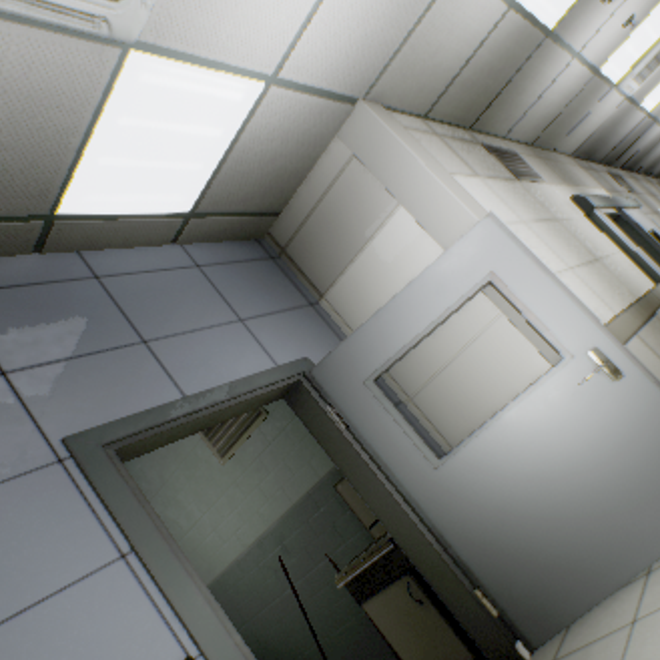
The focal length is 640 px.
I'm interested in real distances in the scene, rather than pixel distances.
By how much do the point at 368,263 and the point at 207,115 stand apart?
161cm

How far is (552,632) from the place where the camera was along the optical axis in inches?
136

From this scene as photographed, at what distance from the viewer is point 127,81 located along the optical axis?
2.94 metres

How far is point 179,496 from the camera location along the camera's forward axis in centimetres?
604

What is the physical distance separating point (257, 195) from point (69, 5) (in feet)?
7.07

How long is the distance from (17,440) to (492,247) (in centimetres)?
273

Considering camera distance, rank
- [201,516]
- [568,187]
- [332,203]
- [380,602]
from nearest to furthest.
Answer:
[380,602] < [332,203] < [201,516] < [568,187]

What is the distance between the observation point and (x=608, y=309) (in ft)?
15.4

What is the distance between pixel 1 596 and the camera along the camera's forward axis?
7.06 feet

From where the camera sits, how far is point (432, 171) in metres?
4.25

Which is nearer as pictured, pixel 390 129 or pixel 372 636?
pixel 390 129

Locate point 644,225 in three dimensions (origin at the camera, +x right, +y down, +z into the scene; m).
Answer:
(4.05, -1.32, 8.52)

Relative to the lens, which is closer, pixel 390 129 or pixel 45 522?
pixel 45 522

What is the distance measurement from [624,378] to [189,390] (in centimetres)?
237

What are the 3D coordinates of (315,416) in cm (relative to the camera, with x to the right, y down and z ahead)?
(-9, 56, 404)

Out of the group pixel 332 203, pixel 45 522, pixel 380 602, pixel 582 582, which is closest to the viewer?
pixel 45 522

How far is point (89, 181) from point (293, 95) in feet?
4.40

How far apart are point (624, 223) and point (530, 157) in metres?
1.84

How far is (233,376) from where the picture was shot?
3.71 m

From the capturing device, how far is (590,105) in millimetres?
8128

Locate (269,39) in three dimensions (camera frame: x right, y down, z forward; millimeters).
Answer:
(-316, -1487, 3368)

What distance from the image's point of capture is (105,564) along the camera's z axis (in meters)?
2.46

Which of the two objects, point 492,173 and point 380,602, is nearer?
point 380,602
